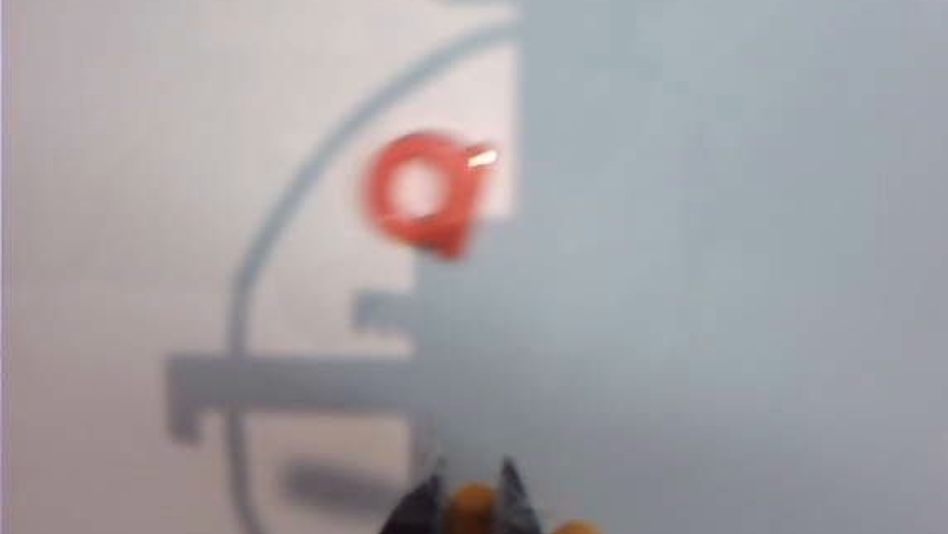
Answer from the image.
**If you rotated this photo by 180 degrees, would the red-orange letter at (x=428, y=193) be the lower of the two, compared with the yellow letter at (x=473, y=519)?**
yes

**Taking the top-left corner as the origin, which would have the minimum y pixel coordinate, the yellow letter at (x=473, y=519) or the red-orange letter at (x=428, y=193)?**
the red-orange letter

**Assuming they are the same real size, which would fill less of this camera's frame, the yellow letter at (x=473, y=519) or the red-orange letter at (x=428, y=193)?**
the red-orange letter

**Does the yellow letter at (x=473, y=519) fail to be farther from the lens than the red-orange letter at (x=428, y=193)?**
yes

